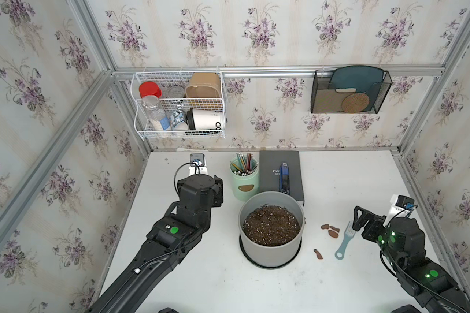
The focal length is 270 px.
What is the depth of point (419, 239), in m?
0.552
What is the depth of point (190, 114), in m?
0.930
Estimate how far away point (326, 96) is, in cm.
96.6
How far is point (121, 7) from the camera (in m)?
0.820
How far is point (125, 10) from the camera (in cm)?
83.1
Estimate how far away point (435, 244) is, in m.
0.957
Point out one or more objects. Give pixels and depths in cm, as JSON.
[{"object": "red lidded jar", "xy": [148, 88], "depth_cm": 93.2}, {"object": "teal plate", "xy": [366, 79], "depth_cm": 95.0}, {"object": "round cork coaster", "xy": [353, 103], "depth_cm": 99.2}, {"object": "white cylindrical cup", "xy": [197, 120], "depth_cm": 94.1}, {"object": "clear plastic bottle", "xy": [154, 116], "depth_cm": 92.2}]
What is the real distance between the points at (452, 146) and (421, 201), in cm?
24.2
